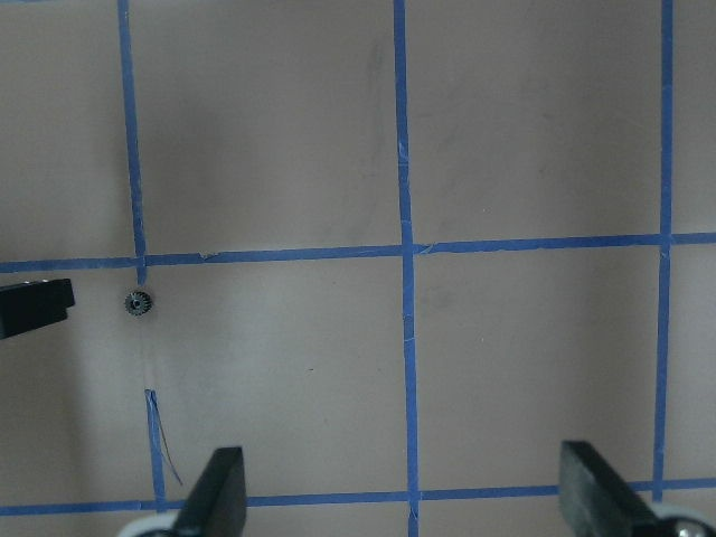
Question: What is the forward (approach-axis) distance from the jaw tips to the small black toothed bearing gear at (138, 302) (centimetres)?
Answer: 32.1 centimeters

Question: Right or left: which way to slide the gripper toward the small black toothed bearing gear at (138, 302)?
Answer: Left

